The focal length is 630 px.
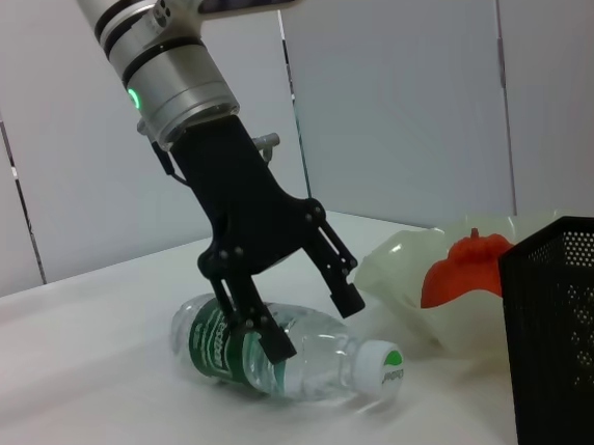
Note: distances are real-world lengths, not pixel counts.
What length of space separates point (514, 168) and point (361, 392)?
0.354 metres

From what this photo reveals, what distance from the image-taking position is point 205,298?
48.8cm

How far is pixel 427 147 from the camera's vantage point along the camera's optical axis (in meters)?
0.748

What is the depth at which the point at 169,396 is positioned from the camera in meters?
0.460

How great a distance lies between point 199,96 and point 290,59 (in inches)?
24.77

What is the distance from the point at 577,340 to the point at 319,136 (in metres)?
0.687

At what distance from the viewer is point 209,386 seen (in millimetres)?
467

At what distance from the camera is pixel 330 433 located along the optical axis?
1.242ft

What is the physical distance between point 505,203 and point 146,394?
412 mm

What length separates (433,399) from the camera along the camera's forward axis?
394 millimetres

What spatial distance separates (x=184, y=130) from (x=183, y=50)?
0.149ft

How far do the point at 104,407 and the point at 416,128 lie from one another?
1.559 ft

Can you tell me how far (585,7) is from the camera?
1.748 feet

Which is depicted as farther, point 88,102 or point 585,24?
point 88,102

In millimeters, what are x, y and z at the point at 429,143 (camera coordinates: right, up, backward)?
(157, 94, -743)

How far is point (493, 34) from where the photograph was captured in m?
0.622

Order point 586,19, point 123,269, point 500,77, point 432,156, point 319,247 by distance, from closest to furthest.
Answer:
point 319,247 → point 586,19 → point 500,77 → point 432,156 → point 123,269

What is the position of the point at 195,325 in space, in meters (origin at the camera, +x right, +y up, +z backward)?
(-0.073, -0.074, -0.454)

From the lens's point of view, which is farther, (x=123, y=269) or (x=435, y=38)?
(x=123, y=269)

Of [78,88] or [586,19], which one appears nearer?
[586,19]

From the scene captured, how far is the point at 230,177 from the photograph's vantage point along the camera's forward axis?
13.73 inches

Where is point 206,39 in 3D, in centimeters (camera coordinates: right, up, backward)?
(-12.9, 26.1, -90.2)

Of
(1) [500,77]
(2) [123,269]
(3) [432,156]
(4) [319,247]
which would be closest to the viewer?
(4) [319,247]
